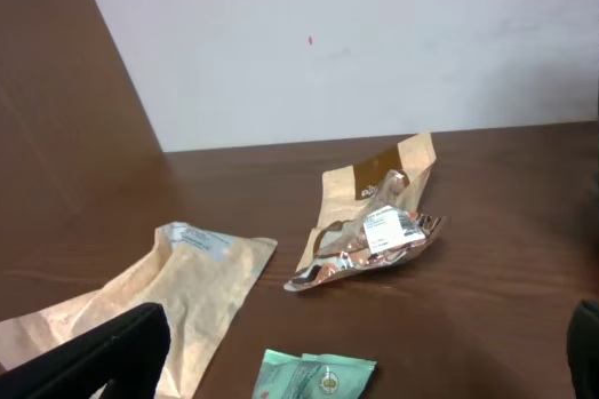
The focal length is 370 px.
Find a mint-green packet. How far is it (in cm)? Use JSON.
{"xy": [312, 376], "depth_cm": 23.2}
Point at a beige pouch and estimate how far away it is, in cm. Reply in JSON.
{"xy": [196, 274], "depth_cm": 34.8}
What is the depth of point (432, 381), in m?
0.256
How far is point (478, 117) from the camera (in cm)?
58.7
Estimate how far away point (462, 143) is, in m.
0.562
